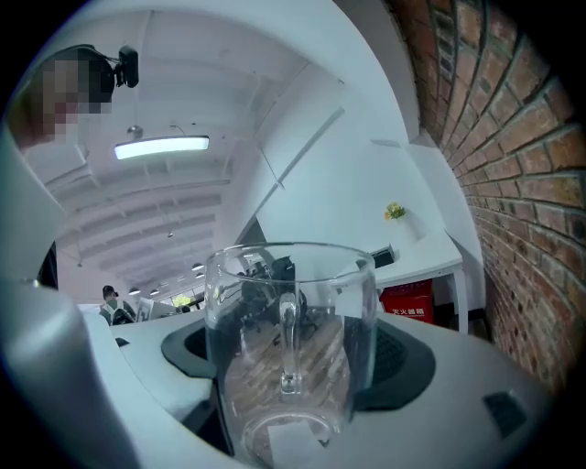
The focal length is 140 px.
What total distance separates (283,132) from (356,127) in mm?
964

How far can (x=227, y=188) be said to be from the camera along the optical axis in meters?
3.282

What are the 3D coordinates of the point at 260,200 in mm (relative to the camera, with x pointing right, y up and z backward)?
(-561, 626, -2306)

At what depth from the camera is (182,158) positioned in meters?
1.973

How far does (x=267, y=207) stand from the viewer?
7.522 feet

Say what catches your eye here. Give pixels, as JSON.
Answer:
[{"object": "clear glass mug", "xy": [292, 348]}]

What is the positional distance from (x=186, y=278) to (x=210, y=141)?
21.034 ft

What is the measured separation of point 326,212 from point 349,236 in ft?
1.189

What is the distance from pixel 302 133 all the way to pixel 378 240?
1406 millimetres

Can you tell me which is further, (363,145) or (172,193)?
(172,193)

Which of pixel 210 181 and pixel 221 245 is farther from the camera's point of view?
pixel 221 245

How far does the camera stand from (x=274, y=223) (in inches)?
89.57

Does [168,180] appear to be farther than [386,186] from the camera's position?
Yes

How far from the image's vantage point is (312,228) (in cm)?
170.9

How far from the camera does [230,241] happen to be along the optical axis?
4161 millimetres

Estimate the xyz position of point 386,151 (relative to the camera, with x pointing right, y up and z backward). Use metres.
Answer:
(0.764, 0.692, -0.896)

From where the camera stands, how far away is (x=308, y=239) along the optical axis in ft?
5.950

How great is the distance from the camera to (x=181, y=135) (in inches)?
56.99
